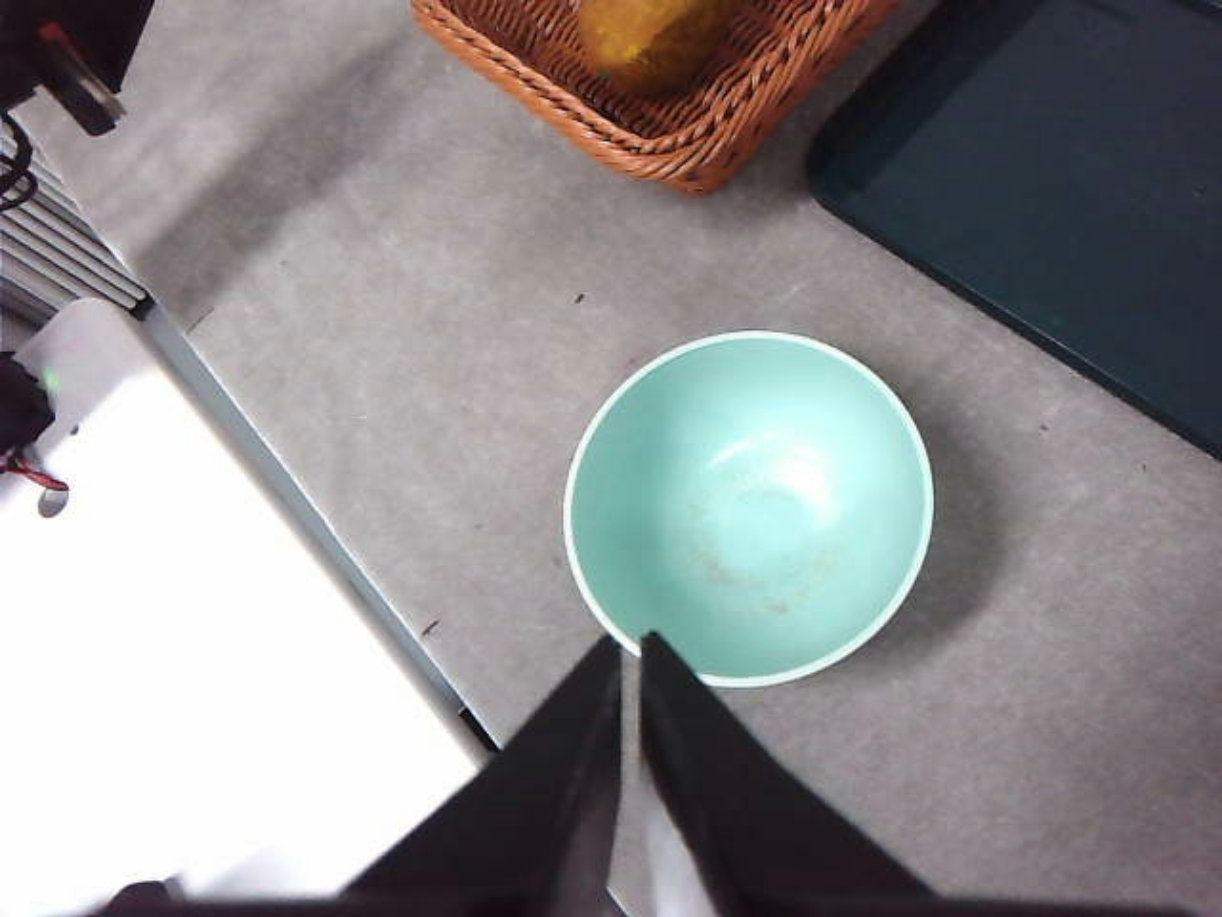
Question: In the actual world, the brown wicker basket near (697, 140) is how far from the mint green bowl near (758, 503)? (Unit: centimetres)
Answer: about 13.9 cm

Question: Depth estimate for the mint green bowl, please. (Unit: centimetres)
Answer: about 32.9 cm

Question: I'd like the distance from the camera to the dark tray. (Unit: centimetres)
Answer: about 34.0 cm

